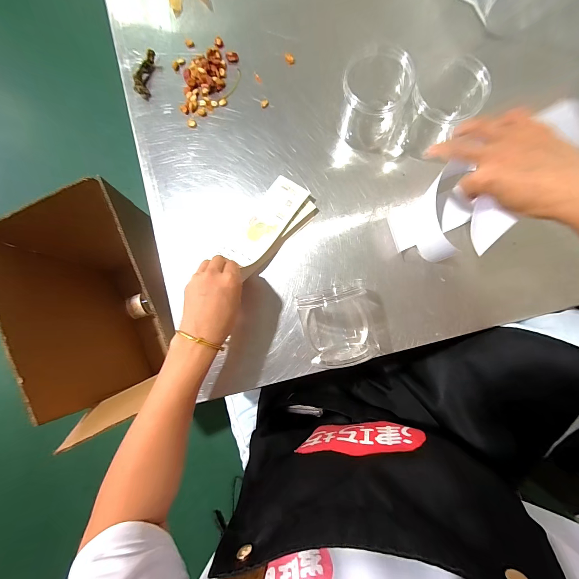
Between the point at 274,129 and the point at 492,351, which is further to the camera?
the point at 274,129

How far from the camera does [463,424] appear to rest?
0.36m

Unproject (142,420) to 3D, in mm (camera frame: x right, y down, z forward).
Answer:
(-147, 132, 291)

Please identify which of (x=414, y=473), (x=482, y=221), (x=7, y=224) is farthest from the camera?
(x=7, y=224)

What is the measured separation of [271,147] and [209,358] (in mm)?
317

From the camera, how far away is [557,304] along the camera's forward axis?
380 millimetres

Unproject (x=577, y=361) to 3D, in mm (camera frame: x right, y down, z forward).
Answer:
(301, 75, 303)

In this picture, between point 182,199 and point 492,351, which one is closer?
point 492,351

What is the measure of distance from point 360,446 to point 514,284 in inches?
11.81

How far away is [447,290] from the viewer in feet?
1.30

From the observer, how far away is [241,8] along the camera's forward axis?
0.47 m

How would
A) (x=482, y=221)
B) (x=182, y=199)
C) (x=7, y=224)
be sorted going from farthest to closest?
(x=7, y=224) > (x=182, y=199) > (x=482, y=221)

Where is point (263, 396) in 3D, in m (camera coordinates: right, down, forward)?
(-0.049, 0.199, 0.540)

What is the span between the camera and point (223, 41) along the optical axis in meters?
0.46

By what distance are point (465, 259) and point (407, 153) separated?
17.5cm

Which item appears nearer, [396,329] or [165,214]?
[396,329]

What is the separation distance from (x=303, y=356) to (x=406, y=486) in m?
0.19

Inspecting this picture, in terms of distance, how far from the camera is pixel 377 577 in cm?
17.9

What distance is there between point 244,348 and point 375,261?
220mm

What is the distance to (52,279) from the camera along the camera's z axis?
33.41 inches

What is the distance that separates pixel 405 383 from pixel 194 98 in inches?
21.51

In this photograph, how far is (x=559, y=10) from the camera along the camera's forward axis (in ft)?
1.27

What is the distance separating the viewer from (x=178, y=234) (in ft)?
1.40
